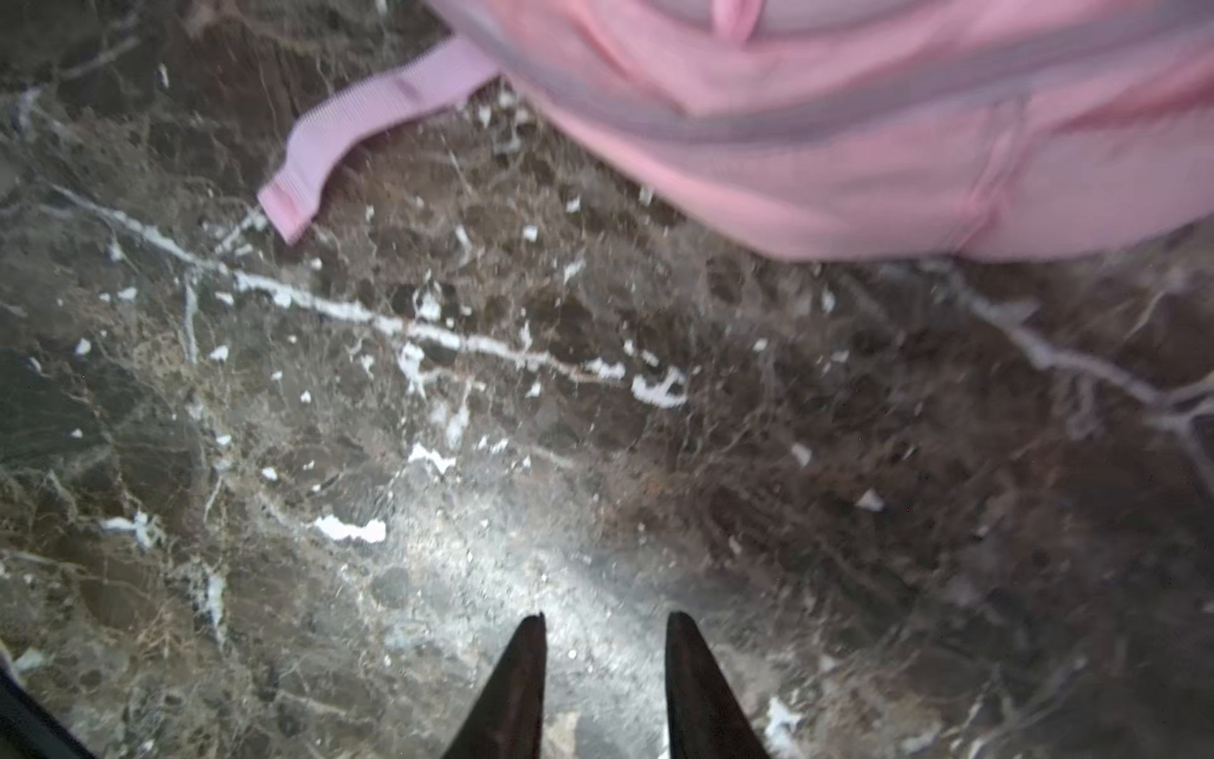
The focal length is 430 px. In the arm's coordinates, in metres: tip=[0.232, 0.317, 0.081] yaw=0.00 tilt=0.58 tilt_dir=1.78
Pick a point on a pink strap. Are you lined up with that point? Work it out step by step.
Pink strap: at (427, 85)
Where the gripper would land: (621, 552)
Error right in the picture ≈ -0.080 m
Error up in the picture ≈ 0.180 m
Picture right, in the arm's axes = (cos(yaw), sin(yaw)) = (cos(0.00), sin(0.00)) = (1.000, 0.000)
Picture up, in the arm's axes = (-sin(yaw), cos(yaw)) = (0.000, 1.000)
Move = error right · picture right + error up · picture up = -0.080 · (1.000, 0.000) + 0.180 · (0.000, 1.000) = (-0.080, 0.180) m
New position = tip + move = (0.232, 0.317) + (-0.080, 0.180) = (0.152, 0.497) m
Distance to move = √((-0.080)² + 0.180²) = 0.197 m
Lined up (within 0.02 m)? 0.197 ≥ 0.02, so no
